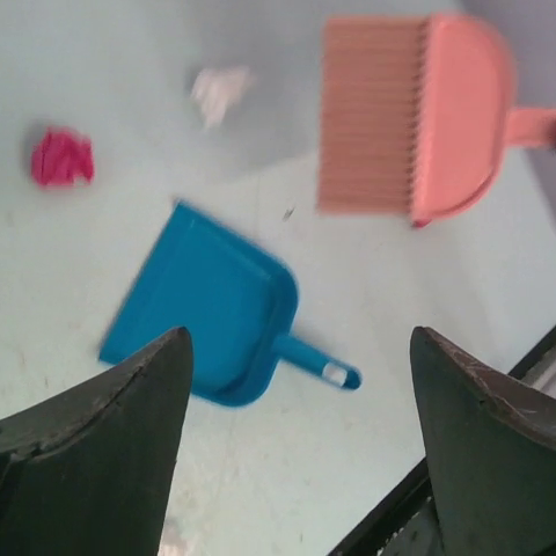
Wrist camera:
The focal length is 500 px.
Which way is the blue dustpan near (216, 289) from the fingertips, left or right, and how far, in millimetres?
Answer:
65 mm left
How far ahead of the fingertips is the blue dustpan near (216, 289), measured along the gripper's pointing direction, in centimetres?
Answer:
14.9 cm
